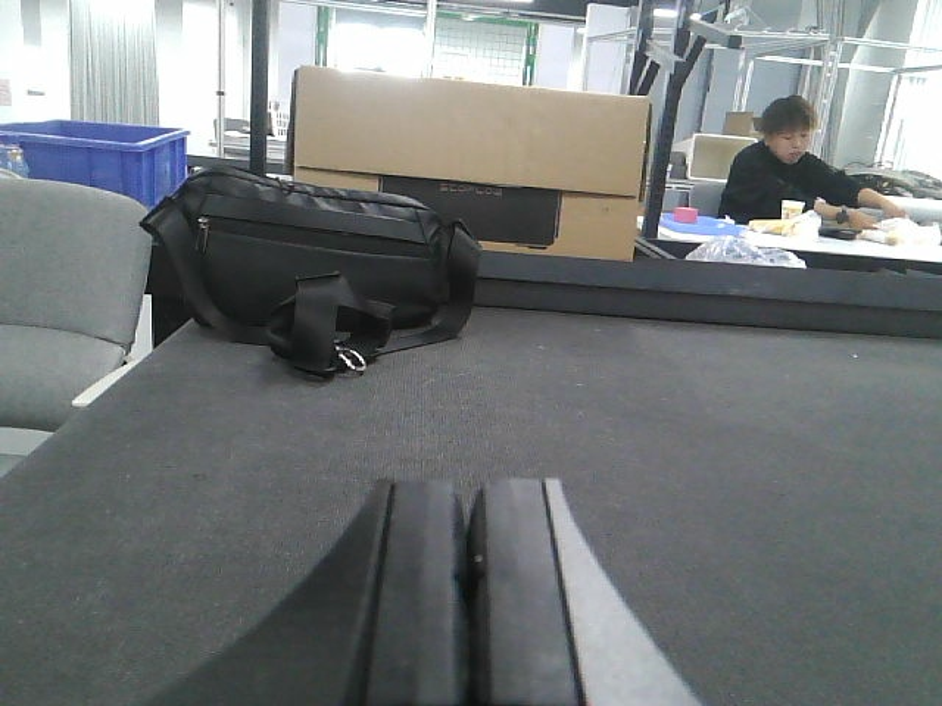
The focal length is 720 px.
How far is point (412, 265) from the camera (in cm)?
80.6
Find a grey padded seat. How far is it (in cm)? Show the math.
Location: (58, 293)
Opposite edges: (75, 184), (75, 399)
Size in the image = 399 - 184 = 215 px
Physical size ≈ 33.4 cm
Distance from the camera = focal length × physical size / size in the image = 720 × 33.4 / 215 = 111.9 cm
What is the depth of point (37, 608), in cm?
34.3
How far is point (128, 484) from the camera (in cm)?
45.9
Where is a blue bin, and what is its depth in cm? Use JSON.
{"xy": [89, 155], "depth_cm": 132.0}
